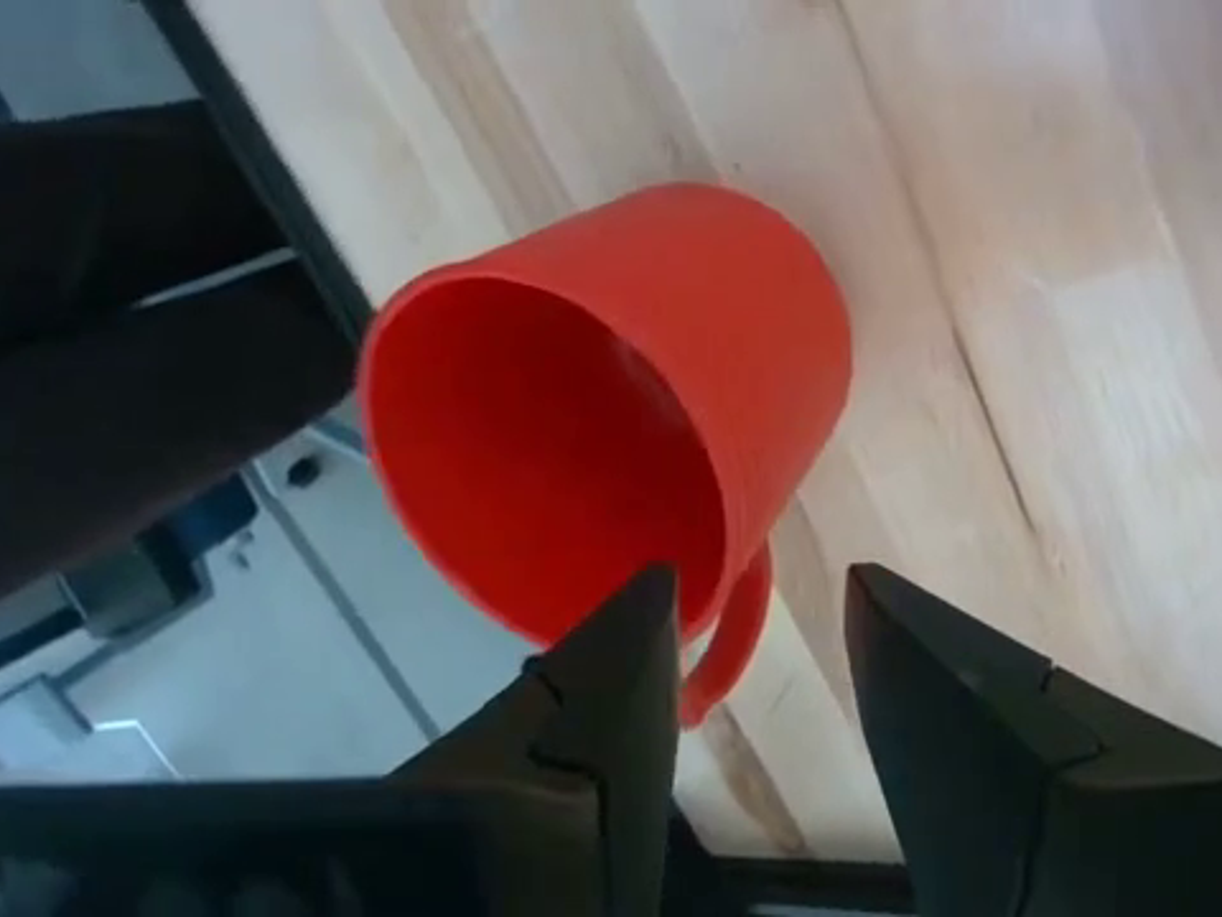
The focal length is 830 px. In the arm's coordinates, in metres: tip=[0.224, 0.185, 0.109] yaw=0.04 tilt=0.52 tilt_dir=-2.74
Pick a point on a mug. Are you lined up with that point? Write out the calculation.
Mug: at (609, 365)
Where the gripper would land: (986, 309)
Offset right in the image: about -0.091 m
Offset up in the image: about -0.023 m
Image right, in the arm's axes = (cos(yaw), sin(yaw)) = (cos(0.04), sin(0.04)) = (0.999, 0.040)
Image up, in the arm's axes = (-sin(yaw), cos(yaw)) = (-0.040, 0.999)
Move = offset right * image right + offset up * image up = -0.091 * (0.999, 0.040) + (-0.023) * (-0.040, 0.999) = (-0.090, -0.027) m
New position = tip + move = (0.224, 0.185) + (-0.090, -0.027) = (0.134, 0.158) m
Length of the move = sqrt((-0.090)^2 + (-0.027)^2) = 0.094 m
Lined up (within 0.02 m)? 0.094 >= 0.02, so no
